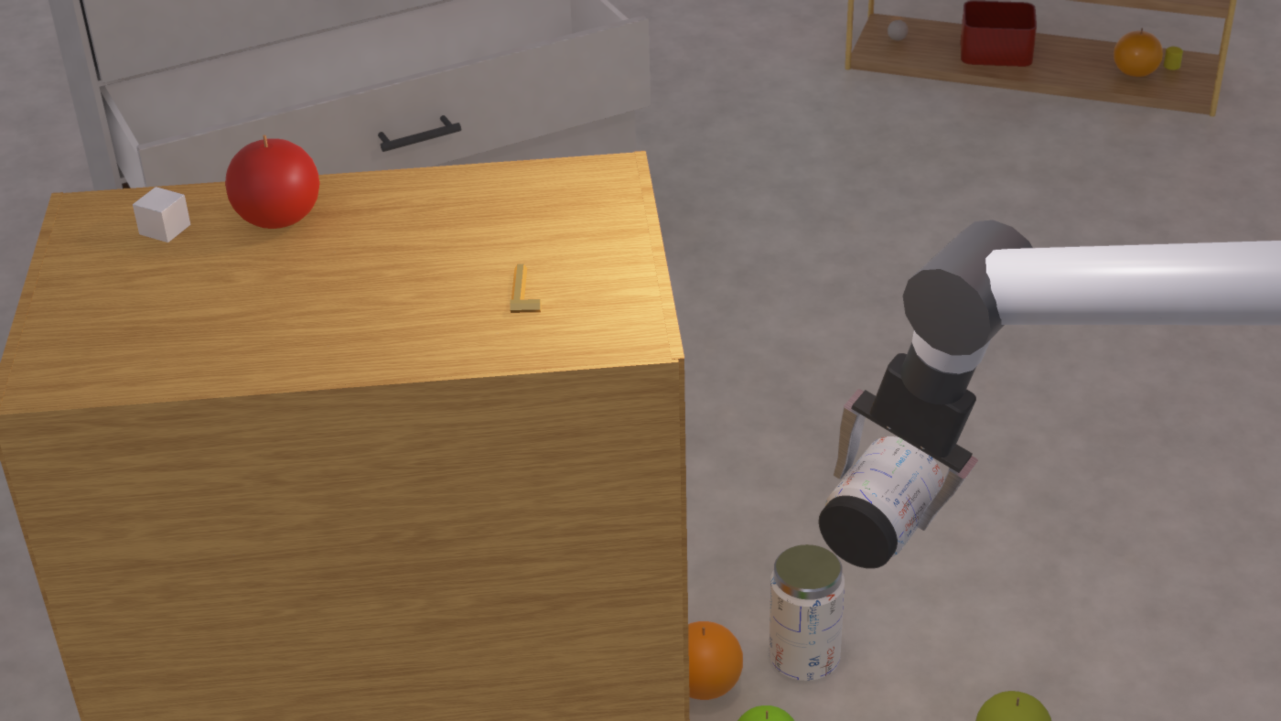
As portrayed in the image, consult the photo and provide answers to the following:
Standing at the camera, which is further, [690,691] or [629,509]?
[690,691]

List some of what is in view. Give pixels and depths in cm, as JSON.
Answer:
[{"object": "jar", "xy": [879, 502], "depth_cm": 162.0}, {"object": "cube", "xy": [161, 214], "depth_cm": 146.9}]

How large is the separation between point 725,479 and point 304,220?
0.873 meters

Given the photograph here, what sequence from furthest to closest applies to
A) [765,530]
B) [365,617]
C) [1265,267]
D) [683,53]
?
[683,53]
[765,530]
[365,617]
[1265,267]

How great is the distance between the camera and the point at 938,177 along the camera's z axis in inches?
109.87

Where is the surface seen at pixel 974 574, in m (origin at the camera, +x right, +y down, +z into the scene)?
(0.383, 0.245, 2.107)

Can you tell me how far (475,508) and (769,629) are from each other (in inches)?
25.79

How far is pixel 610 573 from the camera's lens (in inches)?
57.59

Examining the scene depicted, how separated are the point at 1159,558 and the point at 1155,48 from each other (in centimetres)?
112.0

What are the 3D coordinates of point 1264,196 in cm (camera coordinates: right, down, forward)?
(92.4, -24.3, 272.4)

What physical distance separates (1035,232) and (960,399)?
1182mm

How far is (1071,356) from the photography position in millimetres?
2428

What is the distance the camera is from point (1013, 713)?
1847mm

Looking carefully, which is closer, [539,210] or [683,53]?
[539,210]

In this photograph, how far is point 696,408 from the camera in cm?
236.1

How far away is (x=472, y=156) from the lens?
2.385m

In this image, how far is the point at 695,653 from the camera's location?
1.922m

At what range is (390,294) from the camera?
1.420 meters
